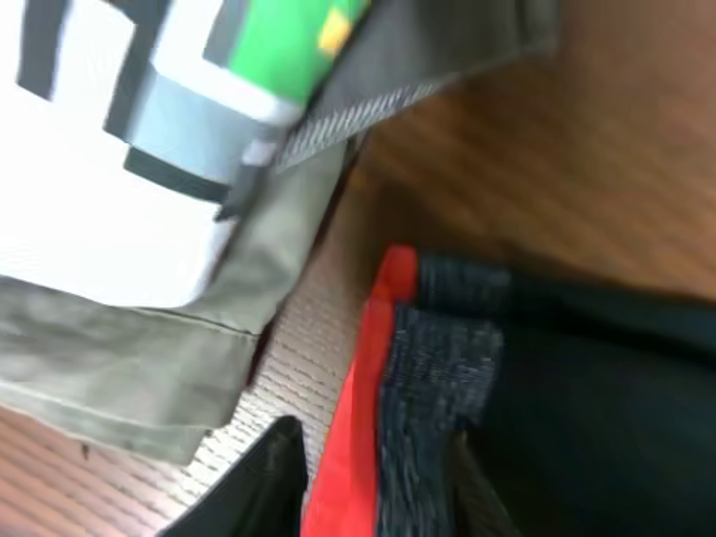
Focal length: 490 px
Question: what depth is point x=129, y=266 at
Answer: 12.8 cm

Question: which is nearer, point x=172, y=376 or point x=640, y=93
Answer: Point x=172, y=376

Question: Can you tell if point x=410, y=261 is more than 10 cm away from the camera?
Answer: Yes

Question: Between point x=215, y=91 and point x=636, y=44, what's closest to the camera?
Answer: Point x=215, y=91

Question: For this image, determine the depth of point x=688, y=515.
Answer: 19.4 cm

